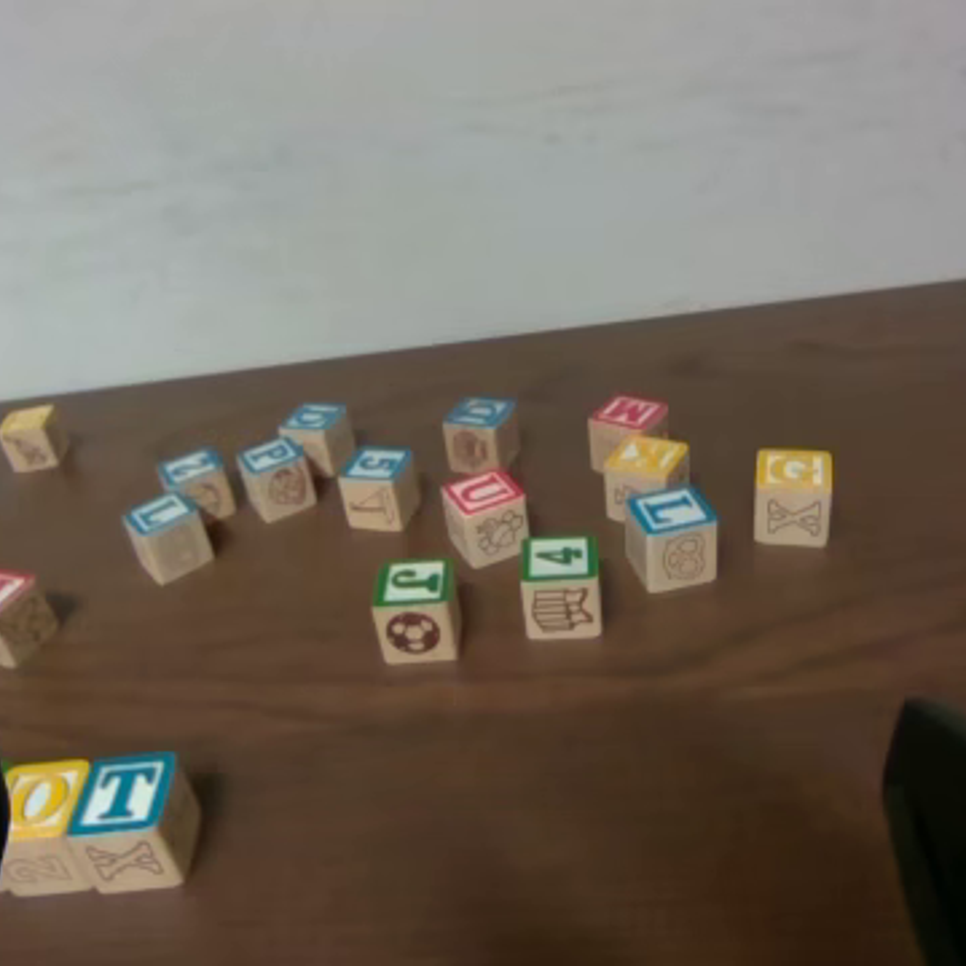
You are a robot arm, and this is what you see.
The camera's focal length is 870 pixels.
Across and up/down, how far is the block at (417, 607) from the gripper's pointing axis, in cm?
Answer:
left by 0.4 / down by 11.4
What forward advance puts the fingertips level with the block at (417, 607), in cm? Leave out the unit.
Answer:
21.5
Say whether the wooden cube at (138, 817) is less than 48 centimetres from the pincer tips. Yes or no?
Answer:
yes
